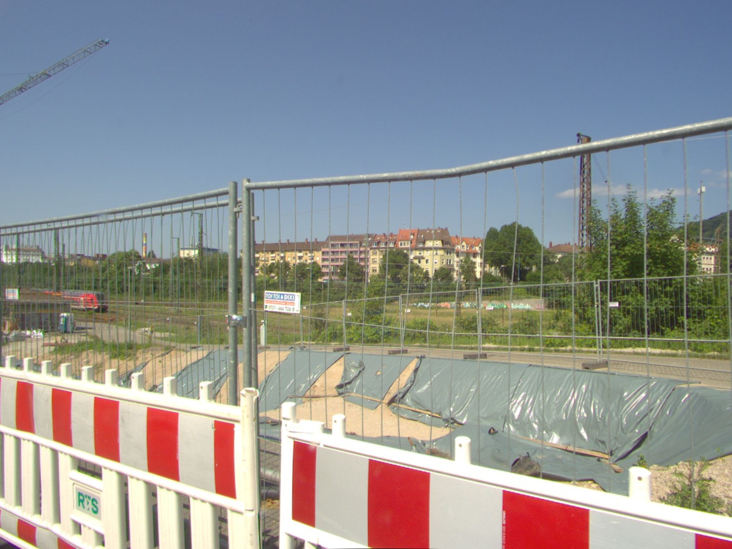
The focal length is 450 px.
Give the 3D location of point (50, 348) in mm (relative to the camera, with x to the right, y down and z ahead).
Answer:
(-24376, 5506, 35371)

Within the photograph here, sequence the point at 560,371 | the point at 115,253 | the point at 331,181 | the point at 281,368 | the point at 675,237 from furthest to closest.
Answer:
the point at 281,368
the point at 675,237
the point at 560,371
the point at 115,253
the point at 331,181

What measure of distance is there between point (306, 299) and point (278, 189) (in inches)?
20.2

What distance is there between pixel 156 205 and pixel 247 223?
73 cm

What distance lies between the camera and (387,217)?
1699 millimetres

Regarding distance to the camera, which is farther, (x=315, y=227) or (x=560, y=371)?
(x=560, y=371)

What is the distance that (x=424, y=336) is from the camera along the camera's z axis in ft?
69.8

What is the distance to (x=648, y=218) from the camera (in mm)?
15088

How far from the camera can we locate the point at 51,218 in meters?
3.35

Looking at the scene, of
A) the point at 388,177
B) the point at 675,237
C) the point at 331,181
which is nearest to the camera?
the point at 388,177

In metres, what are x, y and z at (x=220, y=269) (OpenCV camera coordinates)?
(-0.84, -0.03, 2.63)

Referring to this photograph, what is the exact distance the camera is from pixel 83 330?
5846 centimetres

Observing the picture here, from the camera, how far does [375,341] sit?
23666mm

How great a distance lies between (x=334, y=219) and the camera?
1.95 metres

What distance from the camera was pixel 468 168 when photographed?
4.83ft

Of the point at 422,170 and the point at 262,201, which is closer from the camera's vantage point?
the point at 422,170

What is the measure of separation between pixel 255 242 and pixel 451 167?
1.06 meters

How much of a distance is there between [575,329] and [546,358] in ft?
16.2

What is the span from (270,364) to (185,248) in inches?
682

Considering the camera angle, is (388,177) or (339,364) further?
(339,364)

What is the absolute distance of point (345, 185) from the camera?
1825mm

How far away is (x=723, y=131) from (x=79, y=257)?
3913mm

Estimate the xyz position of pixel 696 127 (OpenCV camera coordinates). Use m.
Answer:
(0.94, -0.40, 1.25)
